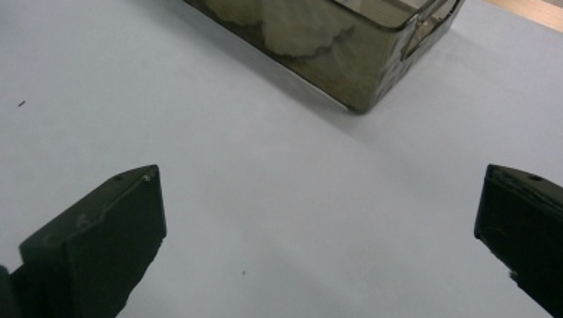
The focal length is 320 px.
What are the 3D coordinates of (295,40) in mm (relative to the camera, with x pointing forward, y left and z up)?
(227, -10, 86)

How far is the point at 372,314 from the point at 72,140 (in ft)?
0.73

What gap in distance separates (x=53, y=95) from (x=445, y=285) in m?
0.30

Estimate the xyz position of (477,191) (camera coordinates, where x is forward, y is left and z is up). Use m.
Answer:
(0.205, -0.130, -0.022)

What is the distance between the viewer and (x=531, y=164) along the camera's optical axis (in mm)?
215

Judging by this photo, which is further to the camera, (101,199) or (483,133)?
(483,133)

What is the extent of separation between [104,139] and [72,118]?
34mm

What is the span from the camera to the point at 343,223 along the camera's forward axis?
19.4 cm

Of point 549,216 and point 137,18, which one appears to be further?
point 137,18

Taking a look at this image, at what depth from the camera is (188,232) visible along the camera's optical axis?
0.626ft

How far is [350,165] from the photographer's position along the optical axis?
214mm

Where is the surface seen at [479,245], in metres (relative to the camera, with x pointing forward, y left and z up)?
(0.187, -0.119, -0.052)

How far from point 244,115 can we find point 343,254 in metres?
0.12

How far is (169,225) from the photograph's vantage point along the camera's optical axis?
0.19 metres

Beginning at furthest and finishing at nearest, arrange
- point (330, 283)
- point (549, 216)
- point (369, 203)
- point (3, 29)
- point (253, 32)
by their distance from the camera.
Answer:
point (3, 29)
point (253, 32)
point (369, 203)
point (330, 283)
point (549, 216)

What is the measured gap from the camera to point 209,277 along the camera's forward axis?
0.18m

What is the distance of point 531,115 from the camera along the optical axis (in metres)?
0.24

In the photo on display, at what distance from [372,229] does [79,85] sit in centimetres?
24.2

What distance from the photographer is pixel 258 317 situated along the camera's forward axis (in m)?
0.17

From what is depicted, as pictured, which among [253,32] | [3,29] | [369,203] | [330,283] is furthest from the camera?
[3,29]

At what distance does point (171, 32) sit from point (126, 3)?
0.216ft

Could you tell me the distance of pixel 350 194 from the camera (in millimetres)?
203
